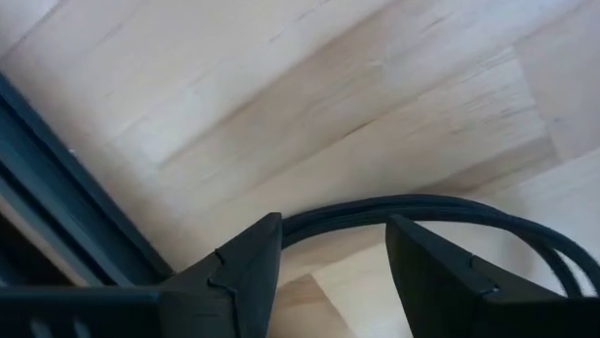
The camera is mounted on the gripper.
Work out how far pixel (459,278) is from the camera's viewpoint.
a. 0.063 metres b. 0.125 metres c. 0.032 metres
a. 0.063 metres
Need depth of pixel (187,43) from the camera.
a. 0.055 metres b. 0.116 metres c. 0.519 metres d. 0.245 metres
b. 0.116 metres
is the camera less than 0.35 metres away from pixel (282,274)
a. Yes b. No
a. Yes
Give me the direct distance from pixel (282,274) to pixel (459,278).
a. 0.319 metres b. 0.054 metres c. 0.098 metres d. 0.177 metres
c. 0.098 metres
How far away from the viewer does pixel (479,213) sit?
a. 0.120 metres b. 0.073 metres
a. 0.120 metres
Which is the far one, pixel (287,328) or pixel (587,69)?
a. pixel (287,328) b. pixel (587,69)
a. pixel (287,328)
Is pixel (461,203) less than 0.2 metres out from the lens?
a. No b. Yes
b. Yes
